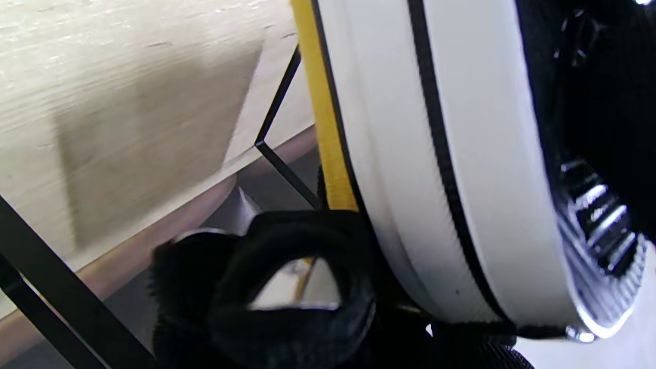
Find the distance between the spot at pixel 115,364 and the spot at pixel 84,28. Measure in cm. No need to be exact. Around 17 centimeters.
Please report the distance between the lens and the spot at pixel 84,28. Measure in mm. That's 230 millimeters.
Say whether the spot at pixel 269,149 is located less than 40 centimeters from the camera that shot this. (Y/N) N
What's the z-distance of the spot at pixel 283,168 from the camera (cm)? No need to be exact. Its depth is about 55 centimeters.
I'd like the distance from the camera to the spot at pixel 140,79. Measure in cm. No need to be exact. I'd estimate 29 centimeters.
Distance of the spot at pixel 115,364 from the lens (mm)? Approximately 197 millimeters.
